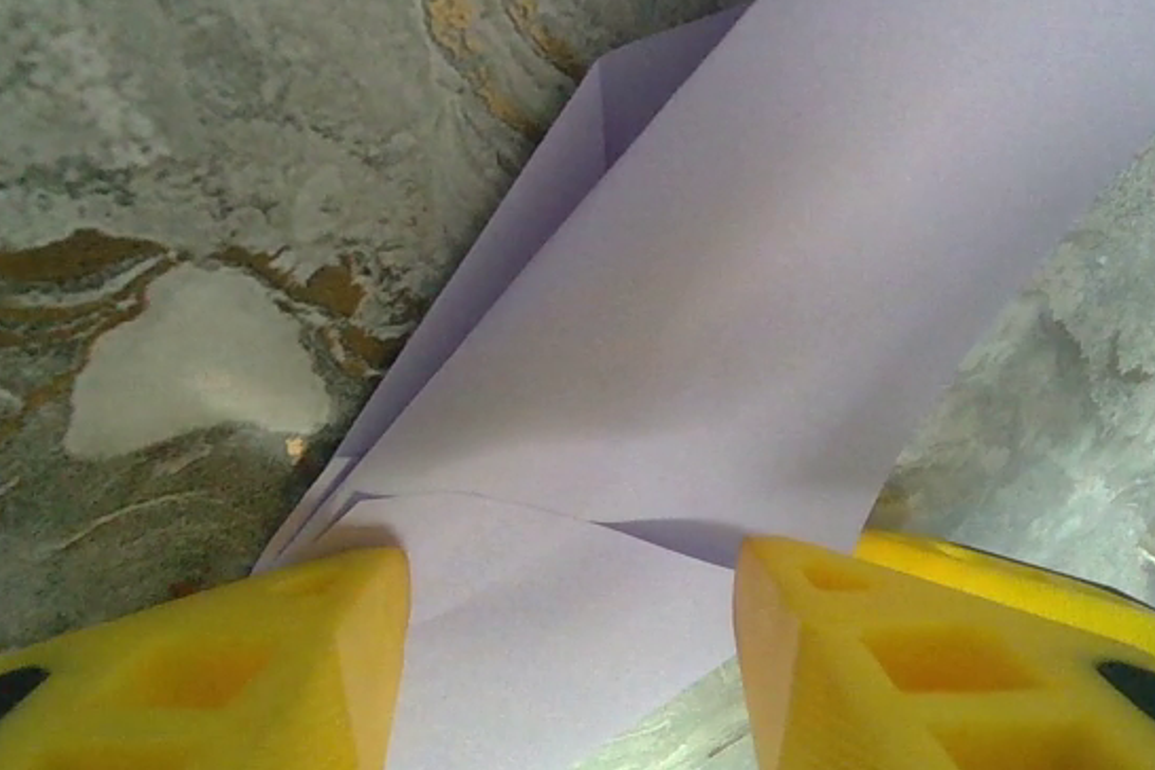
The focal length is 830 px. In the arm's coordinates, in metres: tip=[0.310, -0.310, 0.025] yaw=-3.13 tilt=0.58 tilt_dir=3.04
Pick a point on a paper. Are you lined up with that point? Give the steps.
Paper: at (493, 565)
Going straight down, the gripper lands at: (526, 540)
Offset right in the picture ~ -0.004 m
Offset up in the picture ~ -0.002 m
Picture right, in the arm's axes = (cos(yaw), sin(yaw)) = (cos(-3.13), sin(-3.13)) = (-1.000, -0.012)
Picture up, in the arm's axes = (-sin(yaw), cos(yaw)) = (0.012, -1.000)
Move = offset right * picture right + offset up * picture up = -0.004 * (-1.000, -0.012) + (-0.002) * (0.012, -1.000) = (0.004, 0.002) m
Target = tip + move = (0.310, -0.310) + (0.004, 0.002) = (0.314, -0.308) m
Length of the move = sqrt(0.004**2 + 0.002**2) = 0.004 m
Lined up (within 0.02 m)? 0.004 < 0.02, so yes
